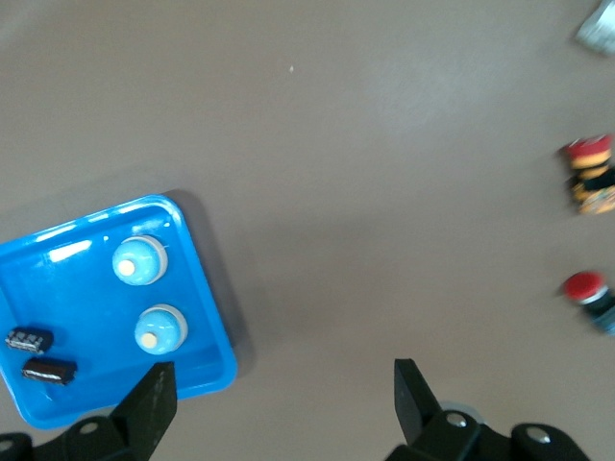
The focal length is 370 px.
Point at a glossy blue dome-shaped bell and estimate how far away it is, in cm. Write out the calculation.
Pixel: (139, 259)
Edge pixels: (140, 236), (140, 284)
Size in the image = 284 - 236 = 48 px
True size ≈ 6.0 cm
Depth = focal length × true size / size in the image = 370 × 6.0 / 48 = 46.2 cm
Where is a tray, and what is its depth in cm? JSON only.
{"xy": [61, 287], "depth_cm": 50.6}
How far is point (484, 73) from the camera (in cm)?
40.2
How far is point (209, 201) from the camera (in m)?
0.465
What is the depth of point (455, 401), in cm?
47.8
